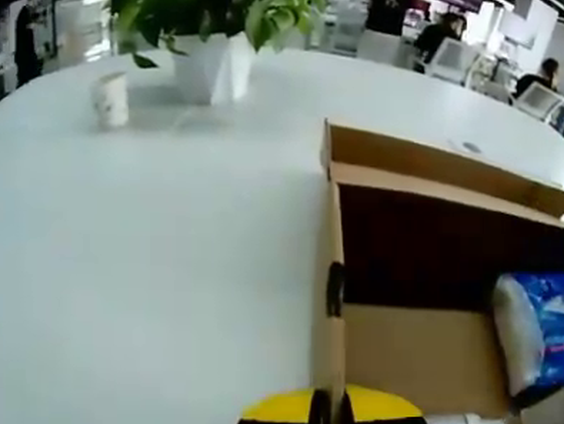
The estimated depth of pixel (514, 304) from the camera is 16.7 centimeters.
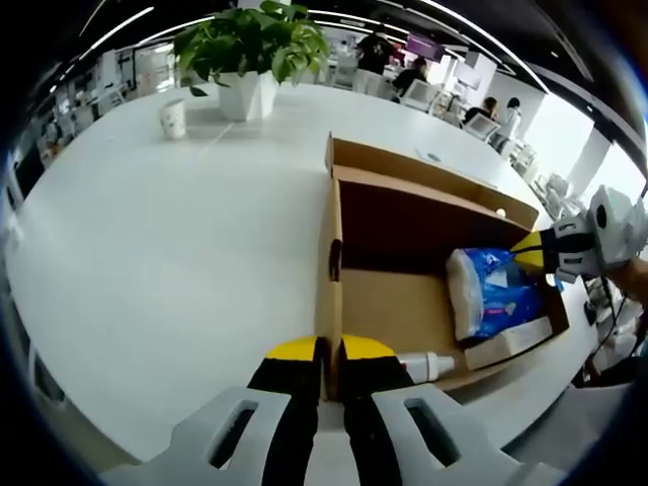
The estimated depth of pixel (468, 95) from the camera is 249.0 centimeters.
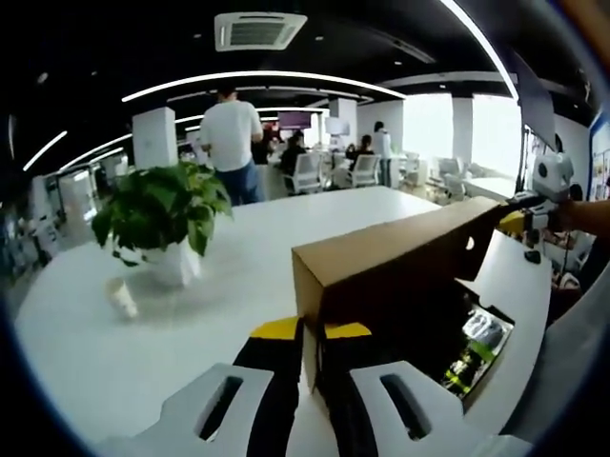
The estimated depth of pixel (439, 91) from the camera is 353.5 centimeters.
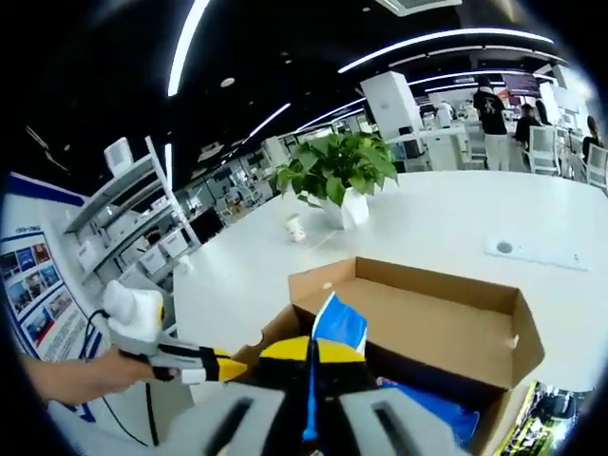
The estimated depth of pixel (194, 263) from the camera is 105.2 centimeters.
